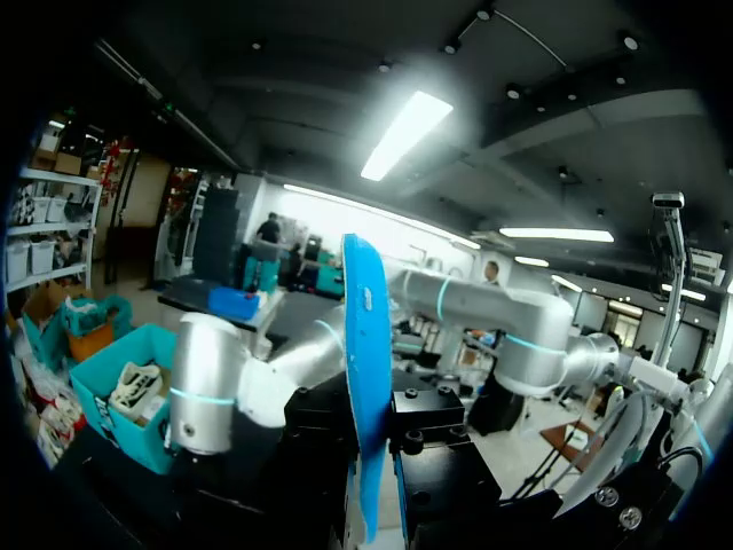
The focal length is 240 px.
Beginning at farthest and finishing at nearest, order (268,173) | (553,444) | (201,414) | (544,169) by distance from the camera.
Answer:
1. (268,173)
2. (544,169)
3. (553,444)
4. (201,414)

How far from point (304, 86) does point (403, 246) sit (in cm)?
397.9

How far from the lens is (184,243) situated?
2.855 metres

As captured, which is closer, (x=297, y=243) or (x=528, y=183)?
(x=528, y=183)

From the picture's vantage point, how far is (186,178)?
271.7 centimetres

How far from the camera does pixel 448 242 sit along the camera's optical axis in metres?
5.564

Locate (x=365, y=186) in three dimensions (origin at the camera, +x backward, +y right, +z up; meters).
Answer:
(-4.889, -0.251, 2.094)

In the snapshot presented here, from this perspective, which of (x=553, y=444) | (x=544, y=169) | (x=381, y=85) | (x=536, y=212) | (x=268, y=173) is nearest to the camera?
(x=553, y=444)

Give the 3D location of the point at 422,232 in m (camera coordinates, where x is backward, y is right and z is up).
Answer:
(-5.438, 1.024, 1.197)

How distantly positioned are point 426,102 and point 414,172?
2.670m

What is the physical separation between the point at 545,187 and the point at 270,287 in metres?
3.707

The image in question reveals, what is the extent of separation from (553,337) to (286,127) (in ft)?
14.562

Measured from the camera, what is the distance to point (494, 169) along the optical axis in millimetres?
2884

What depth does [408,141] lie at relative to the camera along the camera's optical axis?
1.878 meters

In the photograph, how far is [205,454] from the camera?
0.656 ft

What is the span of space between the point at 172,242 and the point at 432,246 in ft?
17.367

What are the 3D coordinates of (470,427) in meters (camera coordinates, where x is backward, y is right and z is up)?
(-1.874, 0.873, -1.362)

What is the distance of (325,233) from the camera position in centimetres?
506.3

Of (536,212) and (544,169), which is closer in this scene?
(544,169)

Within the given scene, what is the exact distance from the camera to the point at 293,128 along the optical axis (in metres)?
3.298

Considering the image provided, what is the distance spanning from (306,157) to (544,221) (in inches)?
192.32

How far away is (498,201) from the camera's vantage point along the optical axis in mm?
3921

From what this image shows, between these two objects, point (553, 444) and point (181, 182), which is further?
point (181, 182)
